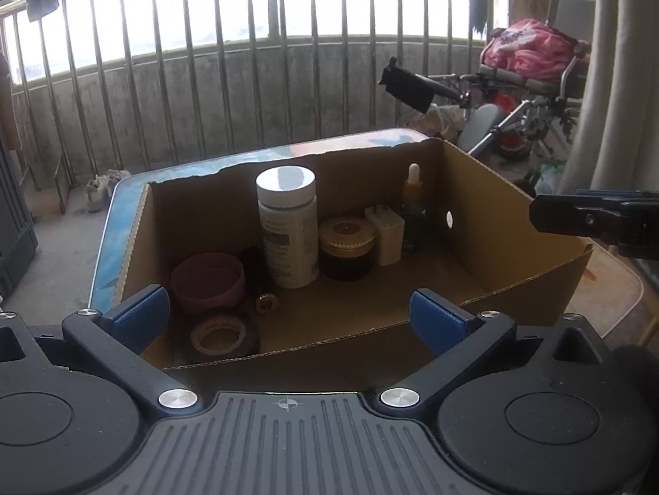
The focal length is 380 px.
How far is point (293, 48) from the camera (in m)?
1.719
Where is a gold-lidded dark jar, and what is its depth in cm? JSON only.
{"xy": [346, 248], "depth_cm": 33.7}
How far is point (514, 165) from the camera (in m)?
1.521
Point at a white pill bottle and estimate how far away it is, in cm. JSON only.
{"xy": [288, 228], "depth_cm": 32.4}
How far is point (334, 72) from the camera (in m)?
1.815
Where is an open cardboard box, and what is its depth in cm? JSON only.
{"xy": [514, 253], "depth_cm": 27.6}
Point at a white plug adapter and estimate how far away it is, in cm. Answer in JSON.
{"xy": [386, 235], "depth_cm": 34.8}
